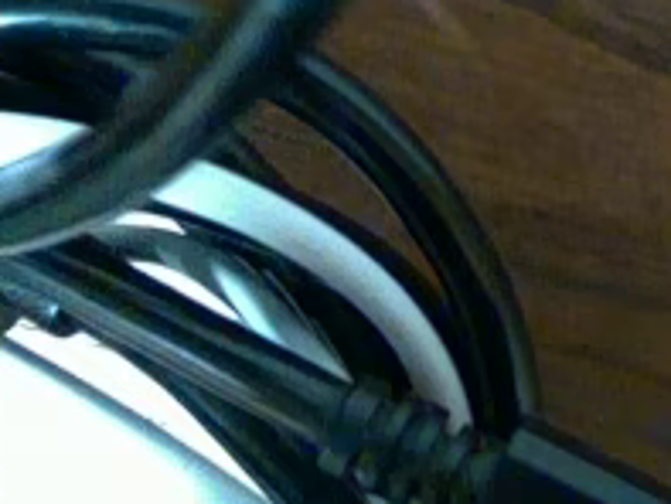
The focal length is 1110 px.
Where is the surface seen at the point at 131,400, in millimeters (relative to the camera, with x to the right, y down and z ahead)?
(-16, 12, 92)

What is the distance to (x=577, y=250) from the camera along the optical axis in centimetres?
9.1

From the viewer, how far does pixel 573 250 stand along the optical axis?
0.297ft

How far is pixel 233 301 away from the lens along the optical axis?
0.272 ft

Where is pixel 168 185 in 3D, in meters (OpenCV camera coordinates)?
(-0.012, -0.005, 0.079)

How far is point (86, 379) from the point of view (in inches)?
3.59

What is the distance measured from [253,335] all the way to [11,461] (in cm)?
3.4

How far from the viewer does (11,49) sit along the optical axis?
0.261 feet

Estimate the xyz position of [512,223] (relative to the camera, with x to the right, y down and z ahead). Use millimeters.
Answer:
(15, -2, 91)

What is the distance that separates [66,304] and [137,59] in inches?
0.74

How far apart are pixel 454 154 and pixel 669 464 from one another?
0.107ft

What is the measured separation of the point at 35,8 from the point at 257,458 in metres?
0.036

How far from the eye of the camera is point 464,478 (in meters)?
0.076

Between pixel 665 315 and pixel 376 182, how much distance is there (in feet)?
0.092

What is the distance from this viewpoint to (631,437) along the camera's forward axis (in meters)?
0.093

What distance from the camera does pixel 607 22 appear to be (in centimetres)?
8.6

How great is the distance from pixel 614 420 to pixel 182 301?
3.8 cm

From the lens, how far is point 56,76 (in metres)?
0.081
